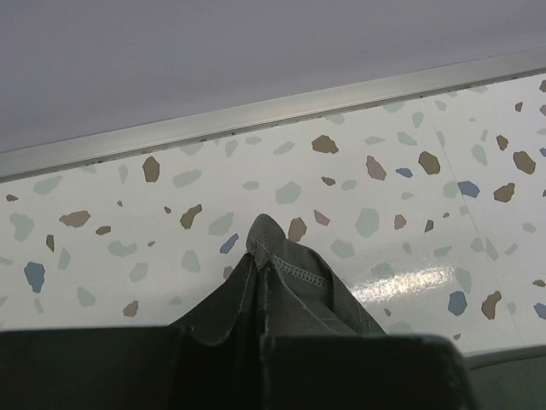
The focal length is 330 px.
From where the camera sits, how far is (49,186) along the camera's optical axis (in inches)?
9.34

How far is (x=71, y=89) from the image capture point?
0.233 m

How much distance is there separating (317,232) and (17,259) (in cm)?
20.3

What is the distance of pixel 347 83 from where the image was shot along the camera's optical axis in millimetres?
263

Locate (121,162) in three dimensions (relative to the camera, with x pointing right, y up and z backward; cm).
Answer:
(-11.5, 3.3, -24.3)

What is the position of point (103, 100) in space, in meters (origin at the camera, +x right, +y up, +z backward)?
(-0.127, 0.078, -0.240)

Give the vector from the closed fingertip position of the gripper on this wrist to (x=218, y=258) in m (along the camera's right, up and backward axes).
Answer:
(-0.032, -0.009, -0.073)

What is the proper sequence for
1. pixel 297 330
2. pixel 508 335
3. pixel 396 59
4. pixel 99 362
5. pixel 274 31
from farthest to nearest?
1. pixel 396 59
2. pixel 274 31
3. pixel 508 335
4. pixel 297 330
5. pixel 99 362

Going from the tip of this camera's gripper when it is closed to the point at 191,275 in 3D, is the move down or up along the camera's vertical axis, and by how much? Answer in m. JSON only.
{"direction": "down", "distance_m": 0.020}

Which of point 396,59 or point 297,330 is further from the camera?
point 396,59

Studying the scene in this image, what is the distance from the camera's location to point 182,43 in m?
0.232

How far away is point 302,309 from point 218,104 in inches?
8.13

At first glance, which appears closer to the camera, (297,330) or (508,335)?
(297,330)

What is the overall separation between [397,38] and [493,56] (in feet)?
0.297

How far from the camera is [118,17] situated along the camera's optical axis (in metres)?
0.216

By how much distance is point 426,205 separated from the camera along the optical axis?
23.2 cm

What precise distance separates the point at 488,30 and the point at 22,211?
371mm

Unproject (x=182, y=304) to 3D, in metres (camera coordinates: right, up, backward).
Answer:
(-0.061, -0.062, -0.213)

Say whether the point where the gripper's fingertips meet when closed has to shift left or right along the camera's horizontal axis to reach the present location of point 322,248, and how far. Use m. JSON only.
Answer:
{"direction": "right", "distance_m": 0.037}

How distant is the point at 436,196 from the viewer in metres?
0.234

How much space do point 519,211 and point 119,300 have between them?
278 millimetres

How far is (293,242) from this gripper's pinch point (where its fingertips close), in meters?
0.077

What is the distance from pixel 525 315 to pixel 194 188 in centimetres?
23.4

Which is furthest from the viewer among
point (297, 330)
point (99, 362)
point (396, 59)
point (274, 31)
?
point (396, 59)

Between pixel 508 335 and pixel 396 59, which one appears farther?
pixel 396 59

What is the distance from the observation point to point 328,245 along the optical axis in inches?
8.81

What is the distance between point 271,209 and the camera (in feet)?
0.760
